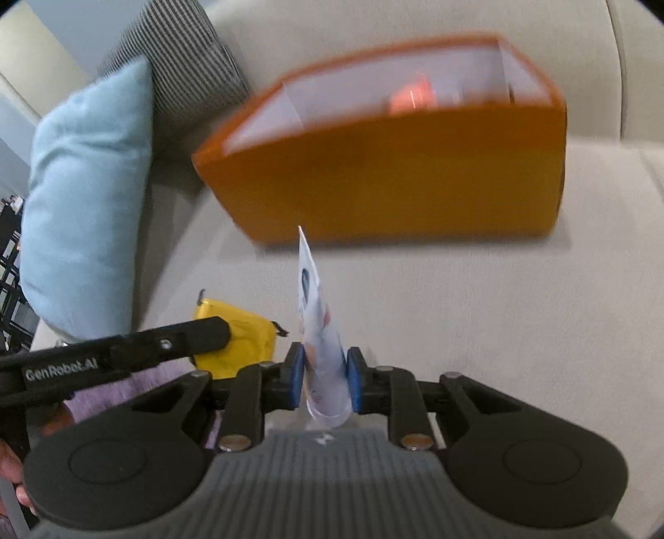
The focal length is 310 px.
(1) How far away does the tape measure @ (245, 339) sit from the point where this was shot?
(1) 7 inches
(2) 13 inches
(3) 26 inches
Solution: 1
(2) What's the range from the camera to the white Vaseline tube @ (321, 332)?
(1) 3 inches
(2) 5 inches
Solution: 2
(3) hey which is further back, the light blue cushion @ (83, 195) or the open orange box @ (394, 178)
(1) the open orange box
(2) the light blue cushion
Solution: 2
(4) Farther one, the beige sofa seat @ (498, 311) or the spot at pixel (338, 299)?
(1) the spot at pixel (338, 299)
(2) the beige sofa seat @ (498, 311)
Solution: 1
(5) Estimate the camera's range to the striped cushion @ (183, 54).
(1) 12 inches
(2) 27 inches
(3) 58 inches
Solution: 1
